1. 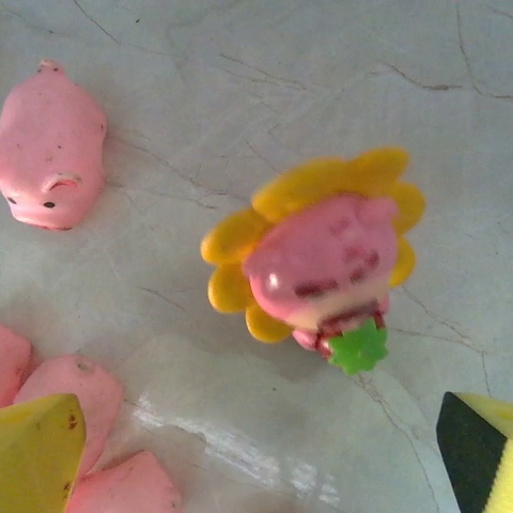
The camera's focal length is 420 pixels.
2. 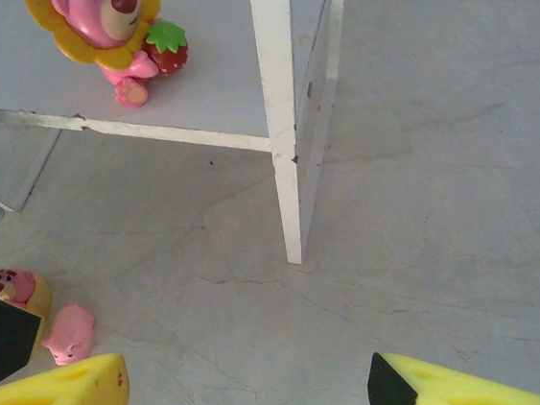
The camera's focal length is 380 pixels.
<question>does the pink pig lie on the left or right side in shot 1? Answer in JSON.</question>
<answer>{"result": "left"}</answer>
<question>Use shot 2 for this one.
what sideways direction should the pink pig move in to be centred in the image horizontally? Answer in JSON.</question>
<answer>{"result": "right"}</answer>
